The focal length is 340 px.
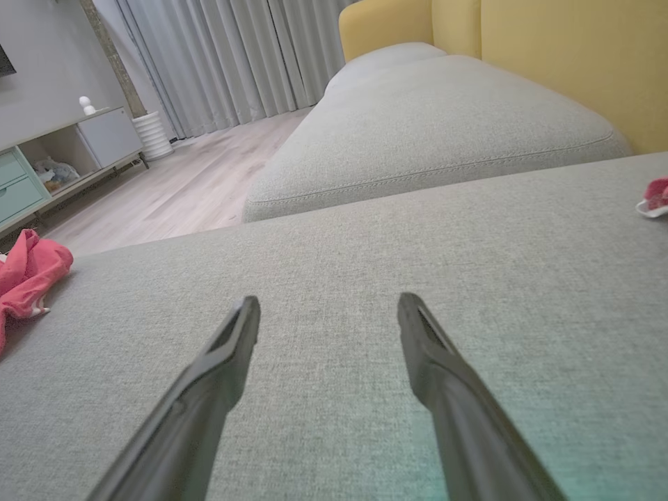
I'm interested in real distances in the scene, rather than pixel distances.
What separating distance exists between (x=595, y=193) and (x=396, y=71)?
99.8 centimetres

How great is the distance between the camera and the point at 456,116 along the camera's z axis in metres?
0.529

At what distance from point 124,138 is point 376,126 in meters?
2.645

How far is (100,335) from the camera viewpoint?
212mm

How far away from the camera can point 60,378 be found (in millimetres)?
183

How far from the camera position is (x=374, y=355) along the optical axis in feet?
0.486

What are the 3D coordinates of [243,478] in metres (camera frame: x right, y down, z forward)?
(-0.032, 0.081, 0.114)

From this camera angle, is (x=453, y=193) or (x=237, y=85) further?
(x=237, y=85)

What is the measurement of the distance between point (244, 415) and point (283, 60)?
363.0 centimetres

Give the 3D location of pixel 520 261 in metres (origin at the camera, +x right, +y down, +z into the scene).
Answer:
(0.098, 0.006, 0.182)

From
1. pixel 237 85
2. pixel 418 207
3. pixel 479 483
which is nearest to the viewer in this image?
pixel 479 483

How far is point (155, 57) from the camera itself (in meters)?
3.333

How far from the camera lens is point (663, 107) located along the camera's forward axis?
41.5 centimetres

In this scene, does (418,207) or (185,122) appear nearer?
(418,207)

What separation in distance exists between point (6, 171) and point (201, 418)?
2430 mm

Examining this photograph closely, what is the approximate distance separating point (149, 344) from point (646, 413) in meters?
0.224

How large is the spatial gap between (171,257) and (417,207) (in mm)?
220

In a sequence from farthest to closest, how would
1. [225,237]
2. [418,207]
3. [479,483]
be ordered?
[225,237] → [418,207] → [479,483]

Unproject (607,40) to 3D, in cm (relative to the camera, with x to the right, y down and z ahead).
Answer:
(39.2, -30.1, 50.7)

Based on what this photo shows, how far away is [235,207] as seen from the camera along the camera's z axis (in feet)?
4.937

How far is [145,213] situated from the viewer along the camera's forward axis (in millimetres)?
1760

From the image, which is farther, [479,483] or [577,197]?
[577,197]

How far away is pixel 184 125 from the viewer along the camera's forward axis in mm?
3626
